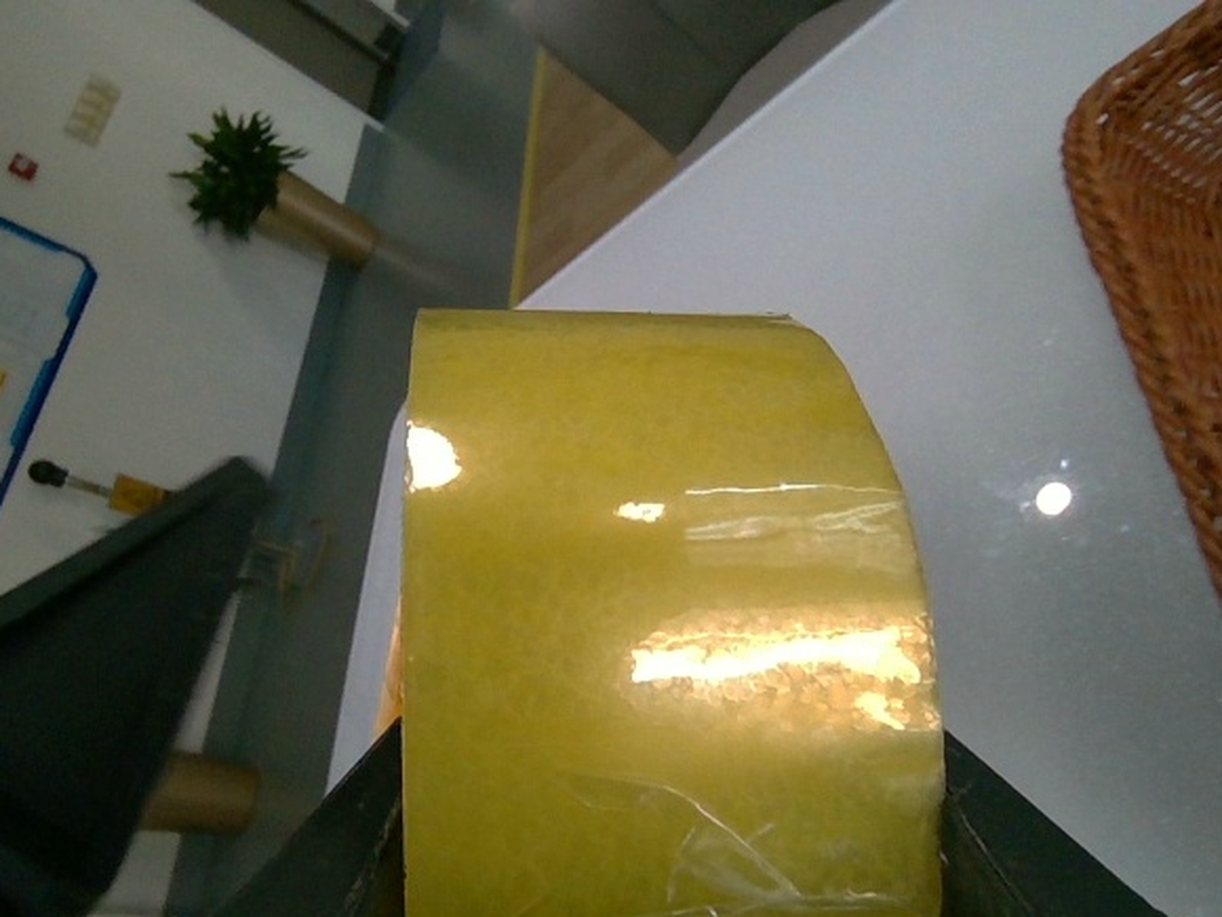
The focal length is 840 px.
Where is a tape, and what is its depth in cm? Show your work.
Location: (675, 696)
Edges: (403, 660), (934, 660)
Span in pixels = 934 - 403 = 531 px
Actual span ≈ 4.8 cm
Depth = focal length × actual span / span in pixels = 840 × 4.8 / 531 = 7.6 cm
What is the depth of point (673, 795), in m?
0.072
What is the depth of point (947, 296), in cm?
44.4
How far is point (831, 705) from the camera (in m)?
0.075
